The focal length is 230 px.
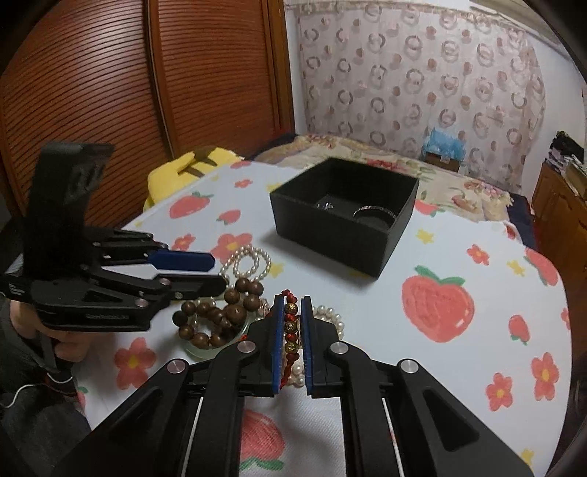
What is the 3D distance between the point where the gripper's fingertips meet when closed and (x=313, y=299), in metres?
0.07

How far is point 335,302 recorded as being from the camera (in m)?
0.19

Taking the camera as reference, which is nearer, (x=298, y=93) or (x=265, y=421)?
(x=265, y=421)

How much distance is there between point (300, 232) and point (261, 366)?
17.2cm

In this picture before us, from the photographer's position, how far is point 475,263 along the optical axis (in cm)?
19.7

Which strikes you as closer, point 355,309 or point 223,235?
point 355,309

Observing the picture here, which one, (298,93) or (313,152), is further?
(298,93)

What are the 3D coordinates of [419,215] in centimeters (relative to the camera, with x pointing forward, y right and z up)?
(27.2, 17.3, 4.4)

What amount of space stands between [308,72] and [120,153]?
1.93m

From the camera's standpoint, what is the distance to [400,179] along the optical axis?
0.808 feet

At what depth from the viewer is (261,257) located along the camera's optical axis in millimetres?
242

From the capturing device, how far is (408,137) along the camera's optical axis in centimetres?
164.5

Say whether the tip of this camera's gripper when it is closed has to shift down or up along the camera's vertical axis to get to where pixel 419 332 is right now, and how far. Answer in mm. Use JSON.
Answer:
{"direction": "down", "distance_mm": 34}

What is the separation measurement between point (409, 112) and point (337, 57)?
0.83 meters

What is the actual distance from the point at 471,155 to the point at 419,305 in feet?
6.67

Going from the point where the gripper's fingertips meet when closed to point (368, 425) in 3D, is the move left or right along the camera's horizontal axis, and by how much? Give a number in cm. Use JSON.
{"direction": "right", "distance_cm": 1.9}

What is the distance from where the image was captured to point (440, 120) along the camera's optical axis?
1.37 metres

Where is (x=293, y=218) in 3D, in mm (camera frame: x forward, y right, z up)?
(228, 1, 30)

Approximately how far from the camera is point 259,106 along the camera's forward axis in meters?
1.09

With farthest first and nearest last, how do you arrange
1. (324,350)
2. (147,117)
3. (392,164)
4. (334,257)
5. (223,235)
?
(392,164), (147,117), (223,235), (334,257), (324,350)

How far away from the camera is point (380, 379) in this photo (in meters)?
0.07

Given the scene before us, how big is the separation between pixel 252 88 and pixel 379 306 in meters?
1.26

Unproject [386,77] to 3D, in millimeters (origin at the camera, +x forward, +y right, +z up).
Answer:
(1398, 799, 1455)

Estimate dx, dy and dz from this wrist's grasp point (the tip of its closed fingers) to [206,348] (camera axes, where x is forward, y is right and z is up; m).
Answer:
(0.026, -0.069, -0.042)

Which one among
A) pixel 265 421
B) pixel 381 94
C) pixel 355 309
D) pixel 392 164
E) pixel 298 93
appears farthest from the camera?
pixel 298 93

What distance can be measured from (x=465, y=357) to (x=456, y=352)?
1.0cm

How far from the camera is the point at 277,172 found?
0.41 metres
